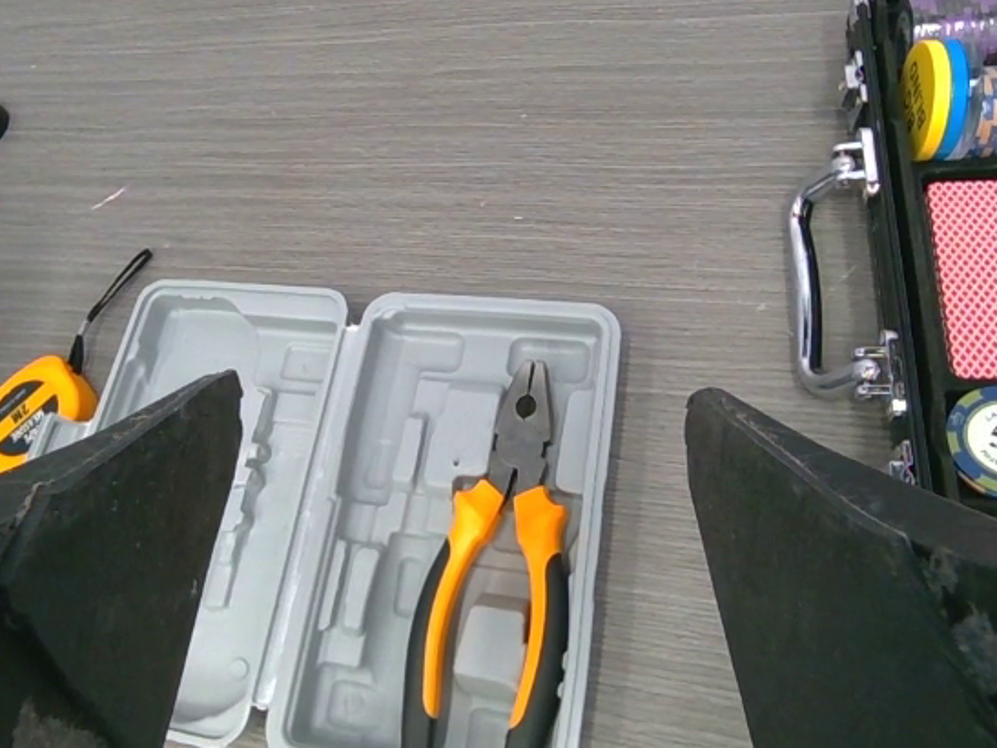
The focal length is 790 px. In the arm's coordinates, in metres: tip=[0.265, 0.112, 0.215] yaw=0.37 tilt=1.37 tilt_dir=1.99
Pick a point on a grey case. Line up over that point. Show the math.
Grey case: pixel (370, 393)
Going straight down, the gripper lands at: (585, 566)
Offset right in the picture ~ -0.097 m
Offset up in the picture ~ 0.084 m
Picture right, in the arm's axes = (cos(yaw), sin(yaw)) = (cos(0.37), sin(0.37)) = (0.932, 0.362)
Picture up, in the arm's axes = (-sin(yaw), cos(yaw)) = (-0.362, 0.932)
Move = offset right * picture right + offset up * picture up = -0.097 * (0.932, 0.362) + 0.084 * (-0.362, 0.932) = (-0.121, 0.043) m
New position = tip + move = (0.265, 0.112) + (-0.121, 0.043) = (0.144, 0.155) m
Length of the move = sqrt((-0.121)**2 + 0.043**2) = 0.128 m
Already lined up (within 0.02 m)? 0.128 >= 0.02, so no
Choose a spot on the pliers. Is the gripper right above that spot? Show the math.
Pliers: pixel (520, 433)
Going straight down, the gripper lands at: (585, 566)
Offset right in the picture ~ -0.024 m
Offset up in the picture ~ 0.055 m
Picture right, in the arm's axes = (cos(yaw), sin(yaw)) = (cos(0.37), sin(0.37)) = (0.932, 0.362)
Picture up, in the arm's axes = (-sin(yaw), cos(yaw)) = (-0.362, 0.932)
Move = offset right * picture right + offset up * picture up = -0.024 * (0.932, 0.362) + 0.055 * (-0.362, 0.932) = (-0.042, 0.043) m
New position = tip + move = (0.265, 0.112) + (-0.042, 0.043) = (0.223, 0.155) m
Length of the move = sqrt((-0.042)**2 + 0.043**2) = 0.060 m
Lined up (within 0.02 m)? 0.060 >= 0.02, so no
